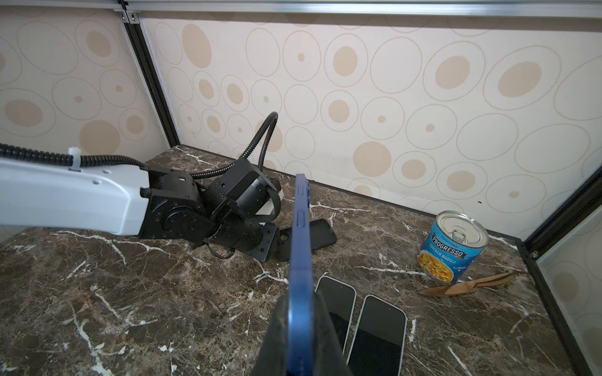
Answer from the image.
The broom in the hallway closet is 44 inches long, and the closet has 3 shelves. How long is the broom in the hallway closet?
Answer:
44 inches.
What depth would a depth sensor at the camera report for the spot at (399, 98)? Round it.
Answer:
Approximately 19 inches.
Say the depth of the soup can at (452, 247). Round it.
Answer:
Approximately 15 inches.
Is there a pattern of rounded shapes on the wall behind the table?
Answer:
Yes, there is.
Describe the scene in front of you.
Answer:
A brown marbled surface with pale veins is enclosed by light walls patterned with ovals and circles. A white and black robot arm reaches in from the left, and a tall blue strip stands in the middle of the view. Dark, flat rectangular objects lie on the surface, with a Progresso can and a brown wooden-looking item on the right.
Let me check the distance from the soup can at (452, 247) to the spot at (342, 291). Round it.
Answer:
Approximately 8 inches.
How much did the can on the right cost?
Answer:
I can't tell its price from the photo.
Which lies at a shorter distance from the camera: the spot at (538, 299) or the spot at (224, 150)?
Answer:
The spot at (538, 299).
